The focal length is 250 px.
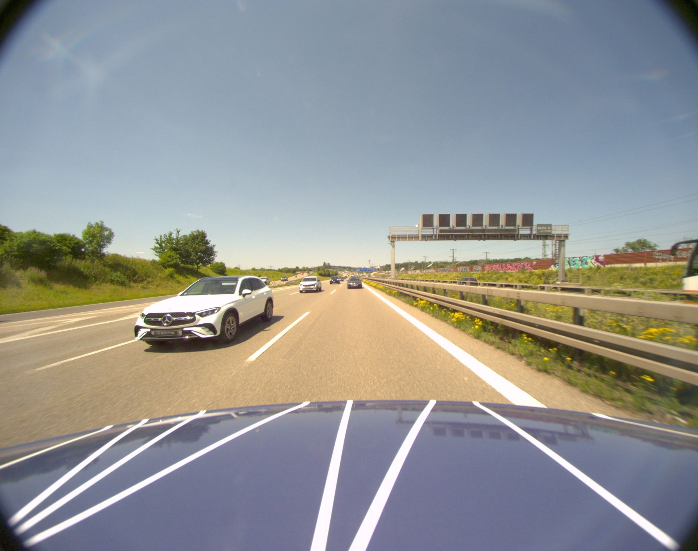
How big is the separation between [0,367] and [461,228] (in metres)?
31.2

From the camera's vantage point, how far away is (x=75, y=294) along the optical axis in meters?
21.2

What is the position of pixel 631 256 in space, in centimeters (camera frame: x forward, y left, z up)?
(3248, -3720, 292)

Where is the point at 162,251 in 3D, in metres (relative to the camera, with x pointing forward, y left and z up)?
(43.24, 33.11, 4.79)

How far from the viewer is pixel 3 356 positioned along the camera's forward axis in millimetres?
5926

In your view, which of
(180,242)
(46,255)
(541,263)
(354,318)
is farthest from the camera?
(541,263)

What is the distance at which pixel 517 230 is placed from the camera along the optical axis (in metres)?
28.0

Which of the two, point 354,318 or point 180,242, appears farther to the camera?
point 180,242

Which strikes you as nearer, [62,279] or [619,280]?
[62,279]

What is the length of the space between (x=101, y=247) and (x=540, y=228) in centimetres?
5059

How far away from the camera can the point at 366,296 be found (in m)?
19.0

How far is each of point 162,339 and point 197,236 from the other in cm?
4841

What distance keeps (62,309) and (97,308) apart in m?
2.93

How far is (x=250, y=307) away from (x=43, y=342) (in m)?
6.04

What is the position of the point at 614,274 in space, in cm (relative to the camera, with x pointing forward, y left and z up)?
(3210, -3455, 56)

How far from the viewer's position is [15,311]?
1486cm

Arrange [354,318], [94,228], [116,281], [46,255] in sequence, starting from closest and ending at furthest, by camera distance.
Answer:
[354,318] → [46,255] → [116,281] → [94,228]

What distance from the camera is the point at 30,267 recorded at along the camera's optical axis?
68.9 ft

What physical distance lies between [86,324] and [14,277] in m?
18.6

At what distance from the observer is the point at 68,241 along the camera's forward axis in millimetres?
25818

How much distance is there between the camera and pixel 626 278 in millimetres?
29384

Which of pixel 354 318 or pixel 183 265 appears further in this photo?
pixel 183 265

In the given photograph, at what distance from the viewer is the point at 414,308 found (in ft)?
36.9
